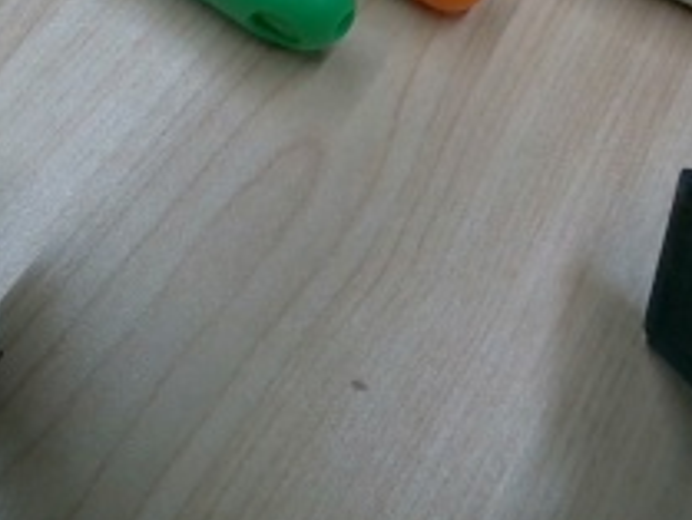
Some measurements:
The distance from the camera to point (21, 260) is 0.096 metres.
Along the camera's viewing axis, point (137, 455) is 0.089 metres out.
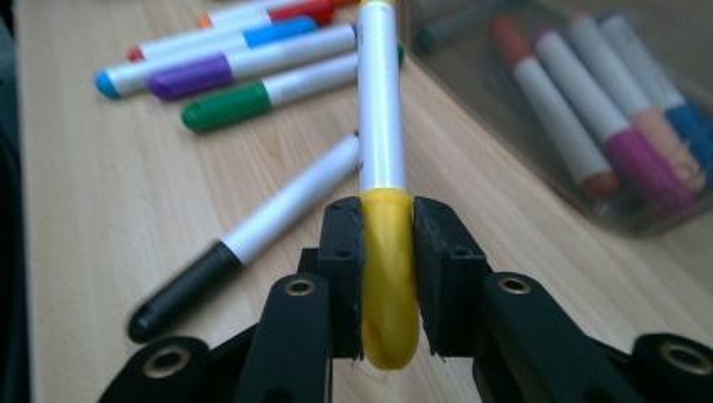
The distance from the camera to point (520, 245) is 0.168 metres.
Along the camera's viewing axis, point (298, 214) is 0.171 metres out.
